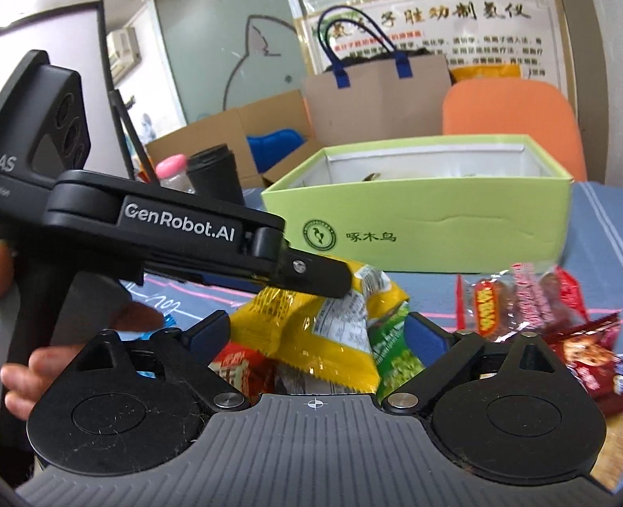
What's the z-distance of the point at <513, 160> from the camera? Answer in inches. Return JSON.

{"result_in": 11}

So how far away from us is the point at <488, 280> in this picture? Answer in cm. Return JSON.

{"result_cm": 20}

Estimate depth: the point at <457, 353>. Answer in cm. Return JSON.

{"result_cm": 8}

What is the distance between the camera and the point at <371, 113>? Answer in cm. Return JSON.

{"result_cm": 75}

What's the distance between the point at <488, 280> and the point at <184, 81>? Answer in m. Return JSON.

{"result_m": 1.68}

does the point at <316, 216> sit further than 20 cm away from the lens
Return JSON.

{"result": true}

